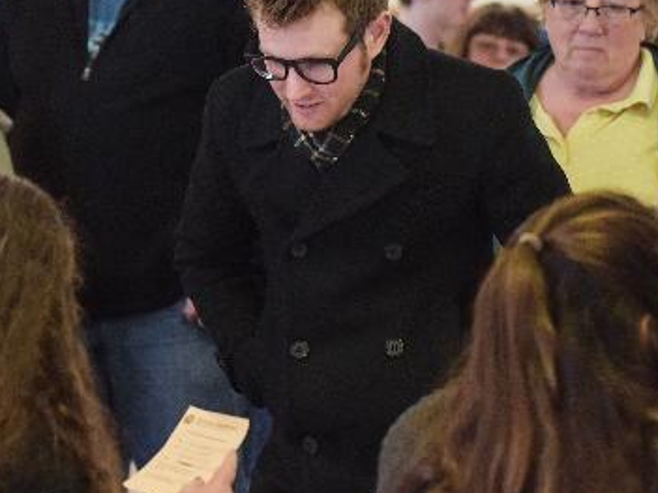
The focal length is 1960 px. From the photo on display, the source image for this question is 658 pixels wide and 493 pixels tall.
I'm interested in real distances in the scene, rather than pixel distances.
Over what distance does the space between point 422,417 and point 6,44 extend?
220 cm

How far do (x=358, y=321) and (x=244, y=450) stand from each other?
35.5 inches

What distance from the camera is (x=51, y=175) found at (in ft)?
12.5

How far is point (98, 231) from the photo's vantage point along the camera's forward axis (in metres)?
3.71

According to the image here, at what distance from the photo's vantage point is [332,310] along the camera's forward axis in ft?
9.57

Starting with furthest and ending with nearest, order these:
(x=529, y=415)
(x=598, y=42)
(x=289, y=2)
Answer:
(x=598, y=42)
(x=289, y=2)
(x=529, y=415)

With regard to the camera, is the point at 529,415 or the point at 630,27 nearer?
the point at 529,415

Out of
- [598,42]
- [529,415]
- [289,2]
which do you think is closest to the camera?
[529,415]

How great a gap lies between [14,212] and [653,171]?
5.05 feet

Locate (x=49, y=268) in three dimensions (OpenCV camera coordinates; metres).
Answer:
(-0.29, 0.02, 2.00)

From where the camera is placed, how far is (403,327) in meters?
2.90

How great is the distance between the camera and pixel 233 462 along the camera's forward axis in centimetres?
234

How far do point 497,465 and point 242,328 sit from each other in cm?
133

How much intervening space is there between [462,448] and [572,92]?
166 centimetres

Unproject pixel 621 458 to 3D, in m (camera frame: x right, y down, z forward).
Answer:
(0.26, 0.19, 1.73)

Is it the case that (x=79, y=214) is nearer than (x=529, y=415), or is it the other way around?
(x=529, y=415)

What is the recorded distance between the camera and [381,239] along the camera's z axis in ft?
9.57

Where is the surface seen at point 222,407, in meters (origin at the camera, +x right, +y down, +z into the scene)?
(-0.20, 0.30, 3.69)

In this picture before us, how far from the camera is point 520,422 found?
174 cm

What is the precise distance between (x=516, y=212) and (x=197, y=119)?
1.00 meters

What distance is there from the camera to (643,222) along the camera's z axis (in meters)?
1.81

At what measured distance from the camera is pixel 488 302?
177cm

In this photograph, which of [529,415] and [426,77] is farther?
[426,77]
